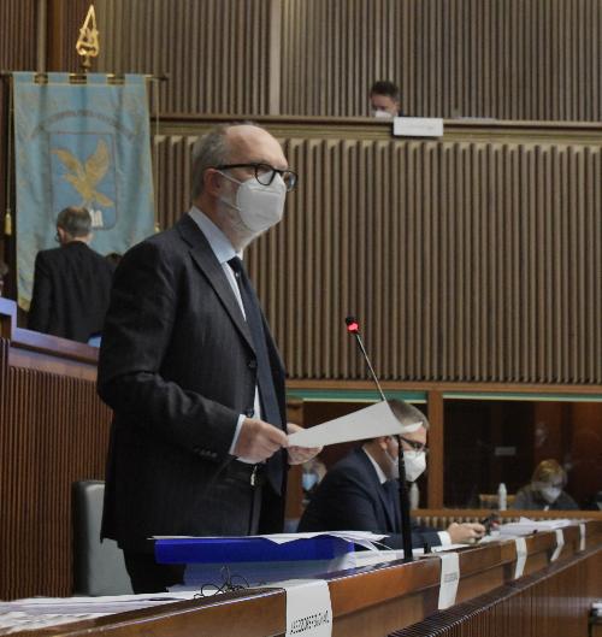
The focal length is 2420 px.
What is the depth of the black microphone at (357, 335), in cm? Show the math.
Opposite edges: (350, 316), (382, 400)
Real size parallel to the image plane ≈ 18.1 cm
Size in the image = √((382 − 350)² + (400 − 316)²) = 90 px
Distance from the camera = focal length × real size / size in the image = 2420 × 18.1 / 90 = 486.7 cm
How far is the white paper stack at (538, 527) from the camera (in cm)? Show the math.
Opposite edges: (494, 535), (573, 520)
Real size parallel to the image plane ≈ 28.7 cm
Size in the image = √((573 − 494)² + (535 − 520)²) = 80 px
Distance from the camera = focal length × real size / size in the image = 2420 × 28.7 / 80 = 868.2 cm
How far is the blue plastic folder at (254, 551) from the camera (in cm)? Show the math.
Opposite edges: (153, 551), (353, 547)
Real size parallel to the image plane ≈ 29.5 cm
Size in the image = √((353 − 153)² + (551 − 547)²) = 200 px
Distance from the camera = focal length × real size / size in the image = 2420 × 29.5 / 200 = 356.9 cm
